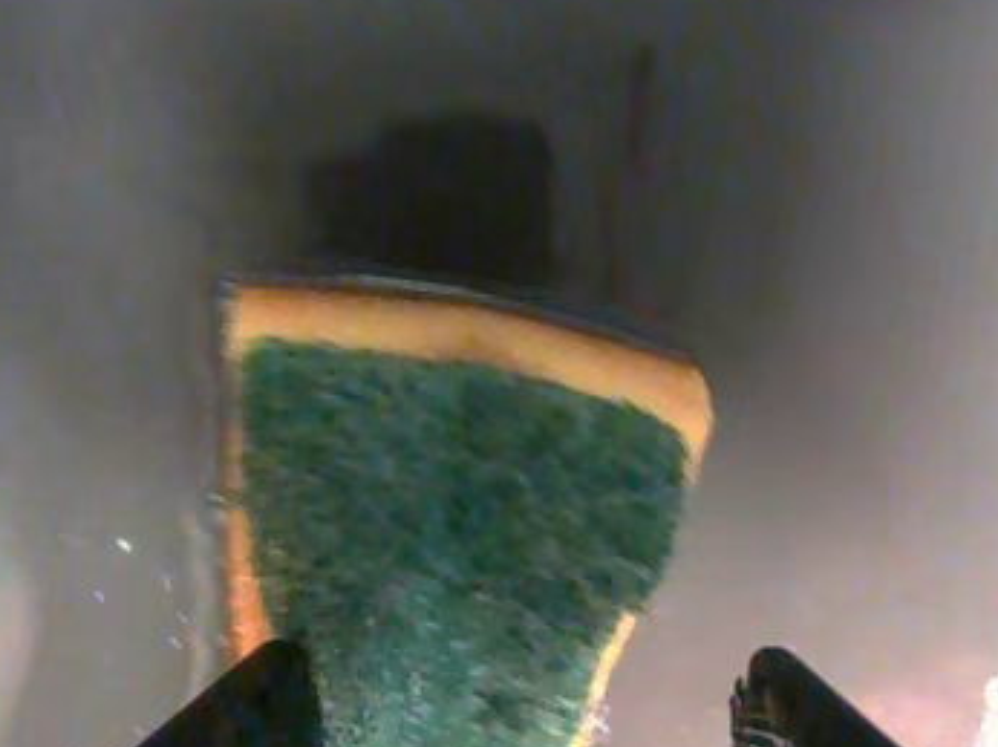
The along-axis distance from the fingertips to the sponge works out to 8 millimetres.
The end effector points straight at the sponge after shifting 5 millimetres to the left and 26 millimetres up.
